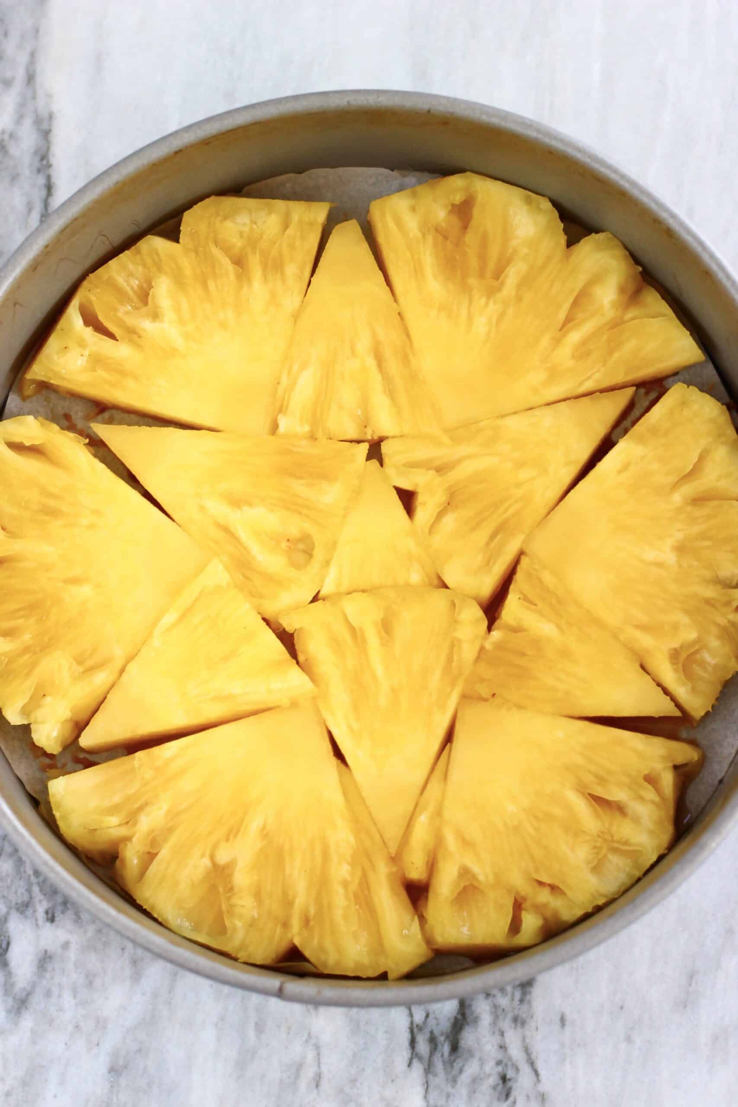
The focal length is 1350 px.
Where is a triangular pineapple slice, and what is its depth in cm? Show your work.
Position in the image: (248, 845)
Opposite edges: (59, 778), (427, 951)
Size in pixels = √((427 - 59)² + (951 - 778)²) = 407 px
Real size ≈ 10.5 cm
Distance = focal length · real size / size in pixels = 1350 · 10.5 / 407 = 34.8 cm
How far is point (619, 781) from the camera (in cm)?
34.8
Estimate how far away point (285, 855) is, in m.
0.347
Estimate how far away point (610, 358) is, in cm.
35.7
